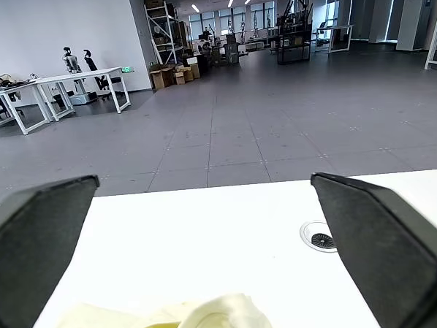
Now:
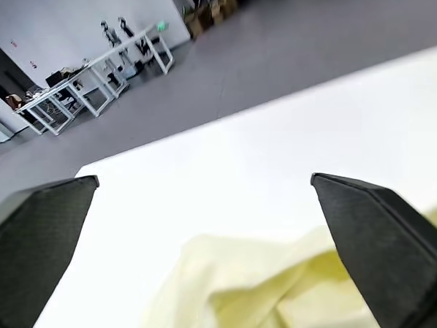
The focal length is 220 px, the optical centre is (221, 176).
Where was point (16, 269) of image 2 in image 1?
on the gripper
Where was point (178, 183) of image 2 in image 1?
[92, 243]
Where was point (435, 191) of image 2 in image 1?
[266, 284]
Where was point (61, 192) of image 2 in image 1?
on the gripper
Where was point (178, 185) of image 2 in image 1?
[92, 245]
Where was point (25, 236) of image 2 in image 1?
on the gripper
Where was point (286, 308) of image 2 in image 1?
out of view
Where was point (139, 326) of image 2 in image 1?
out of view
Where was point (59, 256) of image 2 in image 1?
on the gripper
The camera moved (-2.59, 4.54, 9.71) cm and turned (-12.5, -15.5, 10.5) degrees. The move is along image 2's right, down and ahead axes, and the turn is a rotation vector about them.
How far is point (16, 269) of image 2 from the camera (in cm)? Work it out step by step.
Match in image 1: it moves with the camera, so can't triangulate
Depth by eye ≈ 5.5 cm
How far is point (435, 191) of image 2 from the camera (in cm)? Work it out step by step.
Match in image 1: (266, 284)
Lens distortion: small
Without the rotation = (266, 284) rotated by (12.5, 15.5, -10.5) degrees = (343, 222)
Disparity in x = 343 - 435 = -92 px
Pixels from centre = 343 - 221 = 122 px
Depth = (focal length * move right - pixels from centre * move ahead) / disparity = (220 * (-2.59) - 122 * 9.71) / (-92) = (-569.8 - 1184.62) / (-92) = -1754.42 / (-92) = 19.1 cm
